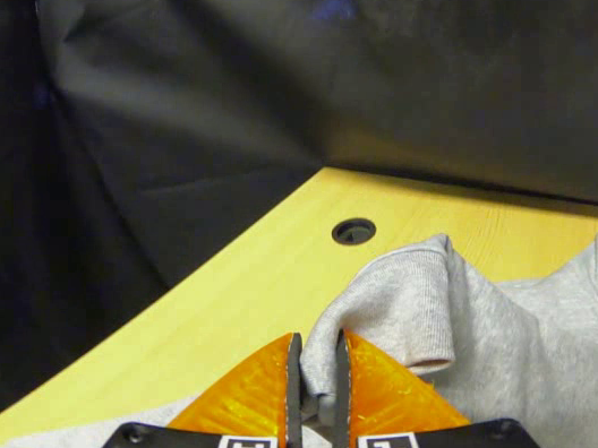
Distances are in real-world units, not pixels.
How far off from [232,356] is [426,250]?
185mm

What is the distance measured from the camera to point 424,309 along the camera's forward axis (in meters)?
0.146

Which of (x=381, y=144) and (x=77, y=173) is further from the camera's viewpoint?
(x=77, y=173)

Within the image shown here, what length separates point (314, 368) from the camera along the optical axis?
0.402 feet

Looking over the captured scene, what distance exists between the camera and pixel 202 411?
89 millimetres

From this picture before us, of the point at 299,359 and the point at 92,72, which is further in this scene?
the point at 92,72

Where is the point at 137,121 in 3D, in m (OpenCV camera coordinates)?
(-0.272, -0.184, 0.540)

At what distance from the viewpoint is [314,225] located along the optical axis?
1.308 feet

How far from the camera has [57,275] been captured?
24.49 inches

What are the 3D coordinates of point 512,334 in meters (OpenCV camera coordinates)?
(0.120, 0.077, 0.176)

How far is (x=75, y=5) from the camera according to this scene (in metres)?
0.437

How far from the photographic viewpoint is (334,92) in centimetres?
39.3

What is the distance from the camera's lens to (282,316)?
0.298 meters

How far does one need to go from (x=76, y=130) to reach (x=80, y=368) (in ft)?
1.812

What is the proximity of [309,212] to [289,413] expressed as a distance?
343mm

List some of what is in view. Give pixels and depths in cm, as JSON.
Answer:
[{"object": "sleeve", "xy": [391, 308], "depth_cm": 15.3}]

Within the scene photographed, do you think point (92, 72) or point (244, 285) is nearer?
point (244, 285)

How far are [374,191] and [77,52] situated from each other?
0.589 meters
